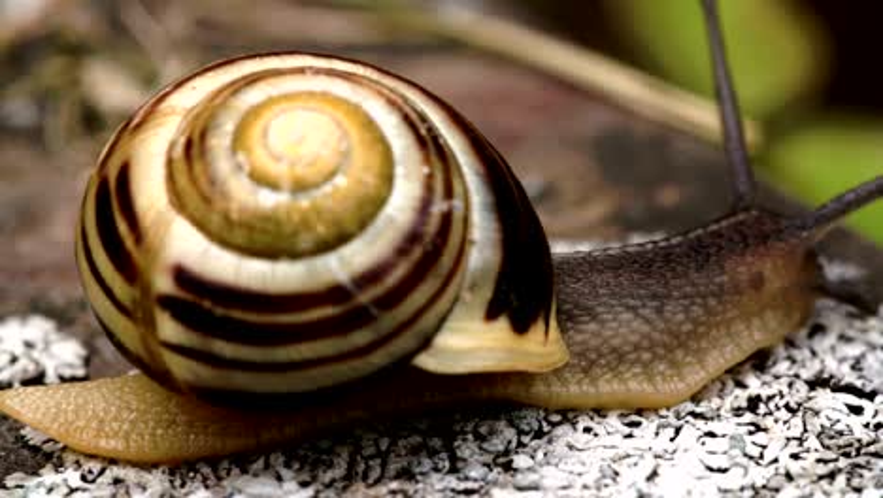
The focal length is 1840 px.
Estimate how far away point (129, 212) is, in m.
0.083
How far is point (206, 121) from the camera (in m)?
0.082
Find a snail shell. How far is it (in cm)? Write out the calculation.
Pixel: (312, 232)
Edge pixels: (85, 206), (549, 263)
Size in pixels = sqrt((549 - 85)**2 + (263 - 206)**2) = 467 px
Physical size ~ 2.1 cm
Depth = focal length * physical size / size in pixels = 1840 * 2.1 / 467 = 8.3 cm
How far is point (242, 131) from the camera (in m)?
0.082
